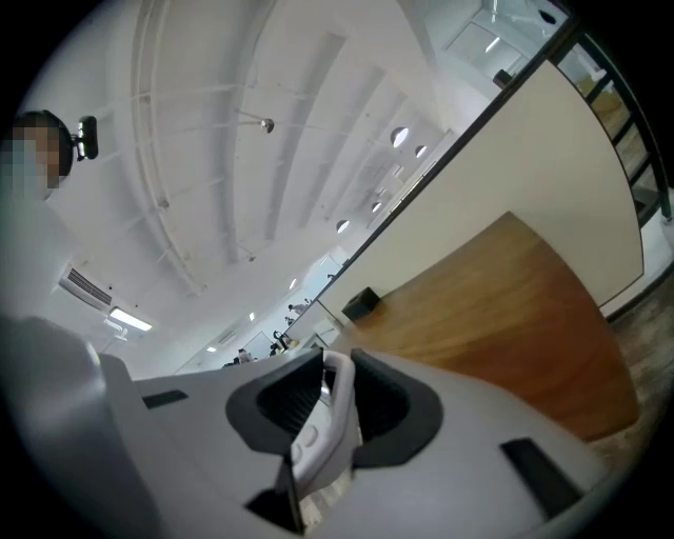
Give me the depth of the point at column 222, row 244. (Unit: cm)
It's roughly 342.7 centimetres from the lens.

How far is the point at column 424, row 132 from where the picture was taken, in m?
Depth: 3.486 metres.

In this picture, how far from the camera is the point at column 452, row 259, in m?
Approximately 0.497 metres.

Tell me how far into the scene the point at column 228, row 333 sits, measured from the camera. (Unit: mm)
I'd estimate 4741 millimetres.

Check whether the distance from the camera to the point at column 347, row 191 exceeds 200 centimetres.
Yes.

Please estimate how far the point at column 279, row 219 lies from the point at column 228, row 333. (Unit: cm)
About 433.6 centimetres, straight-line.

